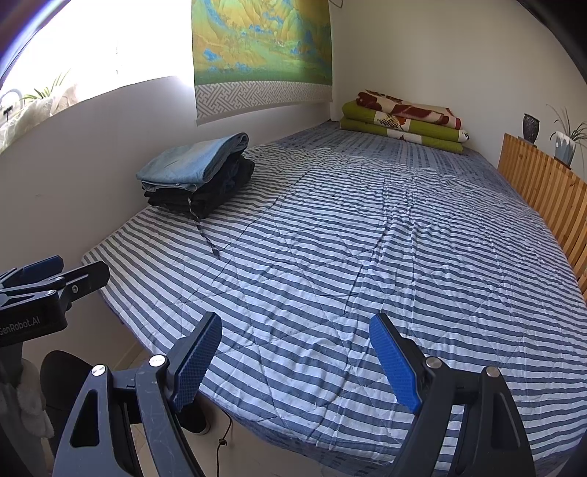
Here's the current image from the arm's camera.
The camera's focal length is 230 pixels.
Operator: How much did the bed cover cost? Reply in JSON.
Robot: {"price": null, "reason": "can't tell from the photo"}
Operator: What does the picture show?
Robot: Black robot grippers are in front of a large bed with a striped cover, with folded clothes on one side and folded textiles at the far end.
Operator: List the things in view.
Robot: Bed, striped cover, folded clothes, rolled or folded textiles, wall hanging, plants, black grippers
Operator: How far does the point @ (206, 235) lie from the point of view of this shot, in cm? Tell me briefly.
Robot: Approximately 45.5 centimeters.
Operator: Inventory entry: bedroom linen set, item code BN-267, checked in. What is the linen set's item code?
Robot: The item code is BN-267.
